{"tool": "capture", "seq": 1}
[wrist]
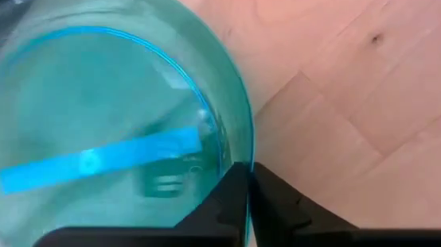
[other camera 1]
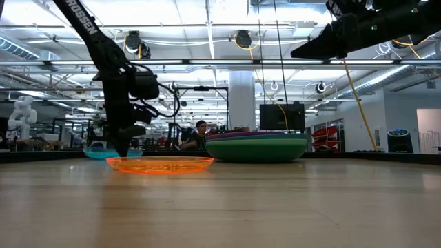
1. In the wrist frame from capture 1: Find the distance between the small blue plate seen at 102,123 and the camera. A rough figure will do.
5 in
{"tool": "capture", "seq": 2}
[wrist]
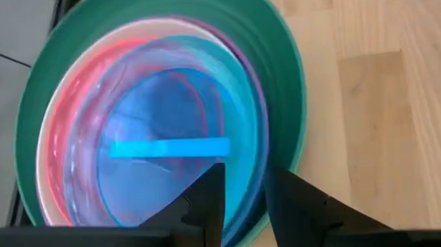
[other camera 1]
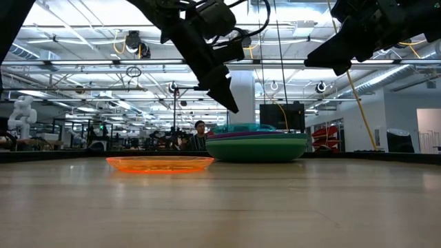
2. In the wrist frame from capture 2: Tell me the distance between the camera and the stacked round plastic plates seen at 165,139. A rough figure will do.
8 in
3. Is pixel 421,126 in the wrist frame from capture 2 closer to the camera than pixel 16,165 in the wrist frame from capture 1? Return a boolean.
False
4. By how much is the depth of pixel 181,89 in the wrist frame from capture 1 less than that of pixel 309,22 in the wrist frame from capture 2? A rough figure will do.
5 in
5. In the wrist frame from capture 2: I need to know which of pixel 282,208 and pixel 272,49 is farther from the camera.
Pixel 272,49
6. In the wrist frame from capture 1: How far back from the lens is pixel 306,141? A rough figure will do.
4 in
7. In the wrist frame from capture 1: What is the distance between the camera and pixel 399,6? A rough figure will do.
3 in
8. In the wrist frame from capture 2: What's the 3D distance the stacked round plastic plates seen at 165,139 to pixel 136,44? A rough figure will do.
3 in
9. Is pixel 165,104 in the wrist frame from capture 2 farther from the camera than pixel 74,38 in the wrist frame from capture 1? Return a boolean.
True
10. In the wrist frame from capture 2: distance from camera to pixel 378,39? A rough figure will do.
8 in
